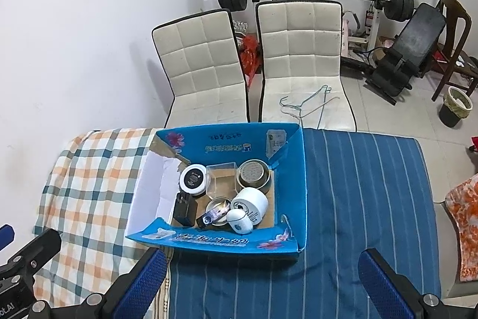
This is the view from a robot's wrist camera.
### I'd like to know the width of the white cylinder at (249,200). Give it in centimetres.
6.2 centimetres

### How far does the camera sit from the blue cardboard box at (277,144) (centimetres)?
47.9 centimetres

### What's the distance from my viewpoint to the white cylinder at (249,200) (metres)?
0.421 metres

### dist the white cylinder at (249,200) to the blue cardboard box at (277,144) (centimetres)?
13.8 centimetres

